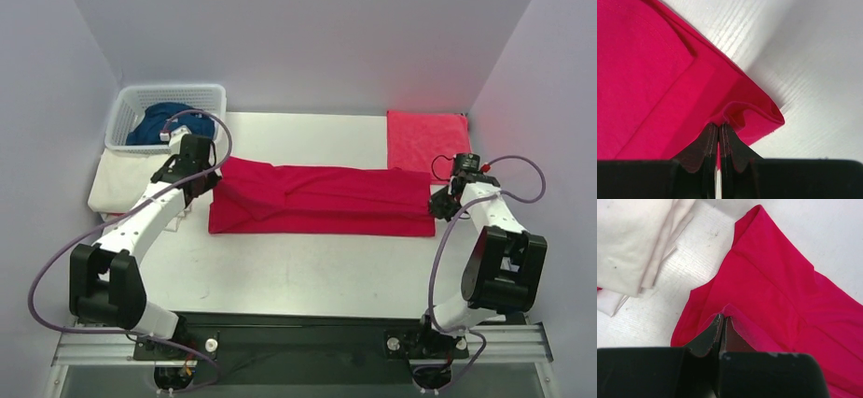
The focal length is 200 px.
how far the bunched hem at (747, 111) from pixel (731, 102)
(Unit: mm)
roughly 19 millimeters
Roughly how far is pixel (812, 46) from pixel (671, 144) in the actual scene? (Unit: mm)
roughly 193 millimeters
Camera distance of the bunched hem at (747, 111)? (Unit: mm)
roughly 190 millimeters
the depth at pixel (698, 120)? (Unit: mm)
roughly 219 millimeters
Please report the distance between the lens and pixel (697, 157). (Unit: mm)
roughly 80 millimeters
